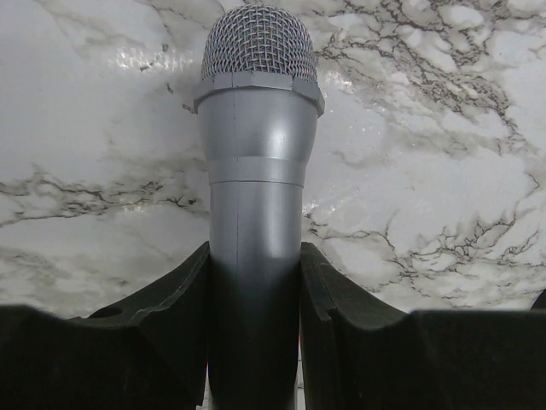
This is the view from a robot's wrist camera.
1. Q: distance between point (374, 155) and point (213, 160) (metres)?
Straight line: 0.109 m.
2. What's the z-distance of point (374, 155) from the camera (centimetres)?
It's 19.0 cm away.
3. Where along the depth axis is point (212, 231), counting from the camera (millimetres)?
119 mm from the camera.
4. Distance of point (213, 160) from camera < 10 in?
yep
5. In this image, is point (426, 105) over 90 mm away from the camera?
yep
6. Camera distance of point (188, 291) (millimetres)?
Looks like 89 mm.
